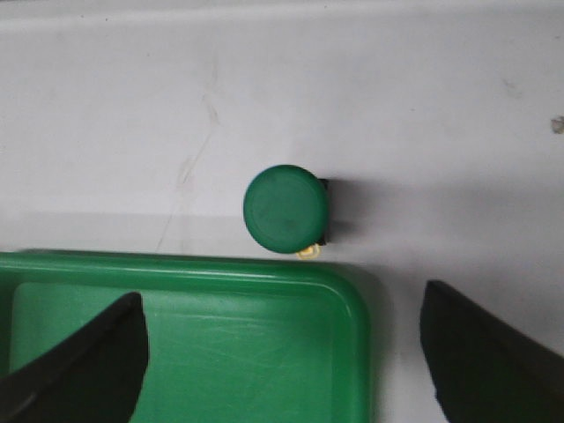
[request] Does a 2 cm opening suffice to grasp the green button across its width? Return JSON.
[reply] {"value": false}
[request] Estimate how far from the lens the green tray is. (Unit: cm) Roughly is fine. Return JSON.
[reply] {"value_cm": 27}
